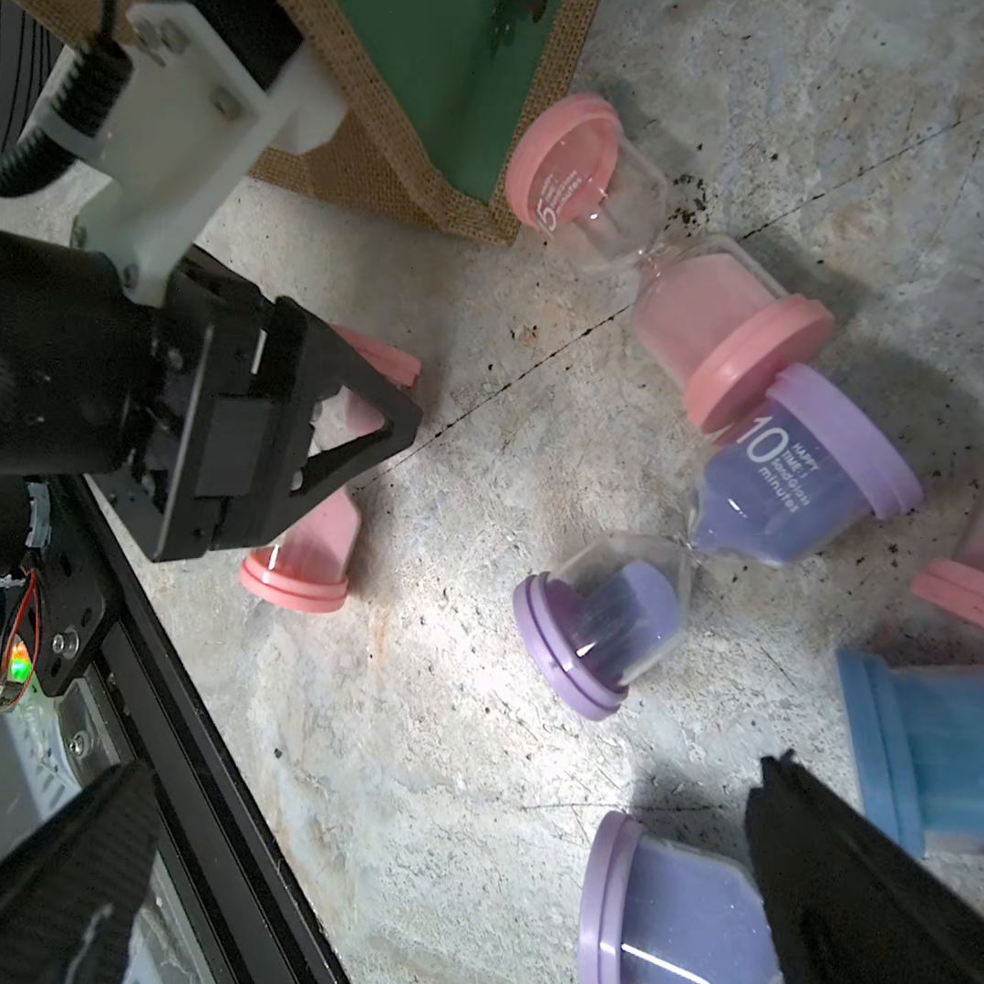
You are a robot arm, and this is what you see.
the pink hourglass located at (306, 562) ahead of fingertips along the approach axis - 14 centimetres
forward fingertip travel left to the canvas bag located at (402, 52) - 15 centimetres
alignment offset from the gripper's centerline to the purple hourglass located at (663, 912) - 6 centimetres to the right / 8 centimetres down
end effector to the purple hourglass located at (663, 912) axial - 3 centimetres
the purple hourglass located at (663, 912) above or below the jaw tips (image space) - below
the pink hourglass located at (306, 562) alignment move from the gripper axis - 5 centimetres to the left / 6 centimetres down
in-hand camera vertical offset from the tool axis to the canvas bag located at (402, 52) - 10 centimetres up
